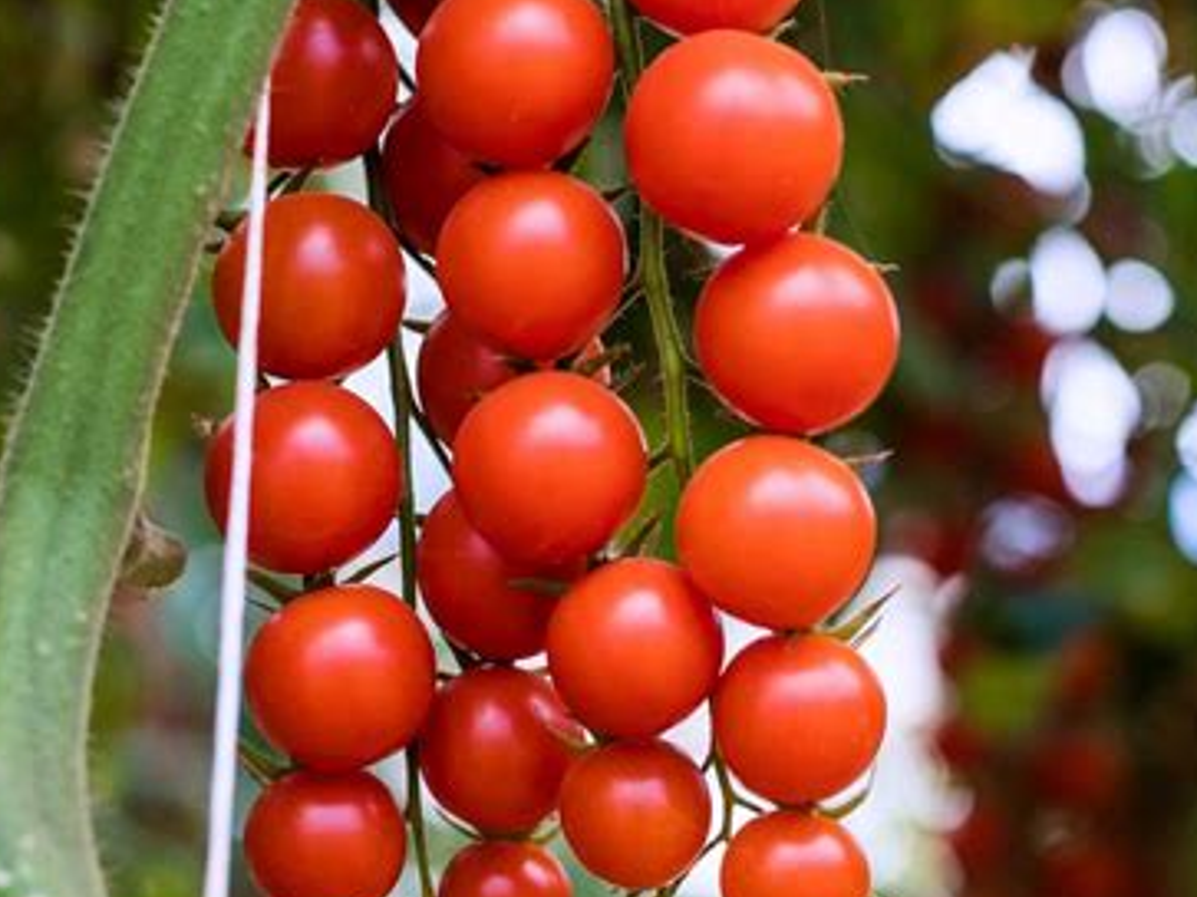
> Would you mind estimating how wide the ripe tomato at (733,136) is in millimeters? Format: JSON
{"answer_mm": 28}
